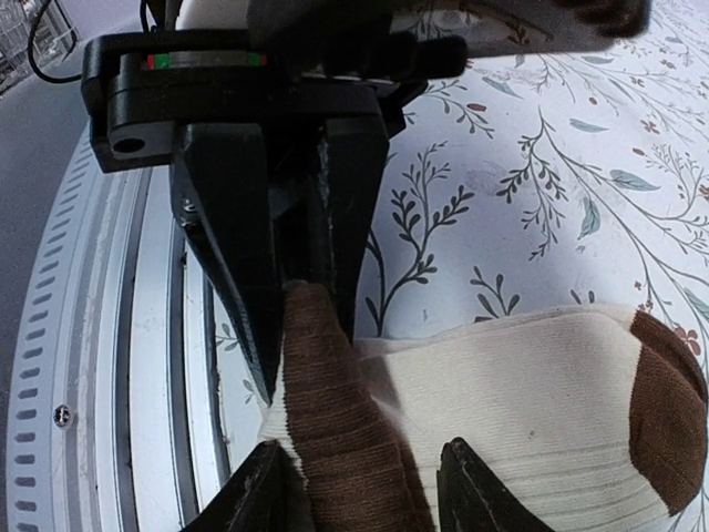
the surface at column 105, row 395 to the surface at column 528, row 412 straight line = 16.2 centimetres.
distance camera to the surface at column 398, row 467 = 8.6 centimetres.
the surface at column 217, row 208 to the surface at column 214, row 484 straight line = 9.6 centimetres.
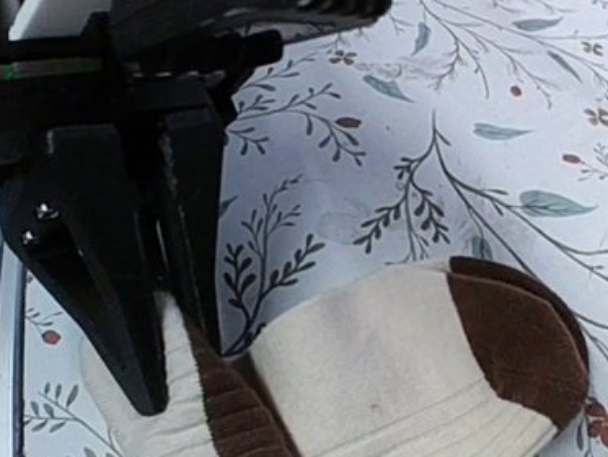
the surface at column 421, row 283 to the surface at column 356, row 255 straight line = 4.0 centimetres.
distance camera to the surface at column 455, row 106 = 24.7 centimetres.
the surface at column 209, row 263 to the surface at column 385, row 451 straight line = 7.0 centimetres.
